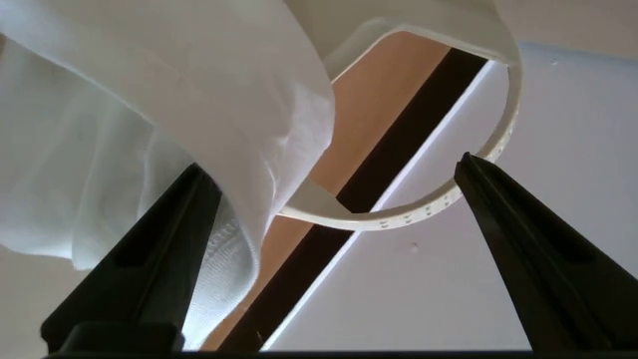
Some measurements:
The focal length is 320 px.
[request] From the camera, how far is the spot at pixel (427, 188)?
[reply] 62.6 cm
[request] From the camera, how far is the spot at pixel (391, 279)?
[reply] 58.9 cm
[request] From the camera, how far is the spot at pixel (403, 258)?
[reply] 59.2 cm
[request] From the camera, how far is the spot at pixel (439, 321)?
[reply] 50.6 cm
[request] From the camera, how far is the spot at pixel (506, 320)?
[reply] 45.1 cm
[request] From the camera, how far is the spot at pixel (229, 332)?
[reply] 70.4 cm
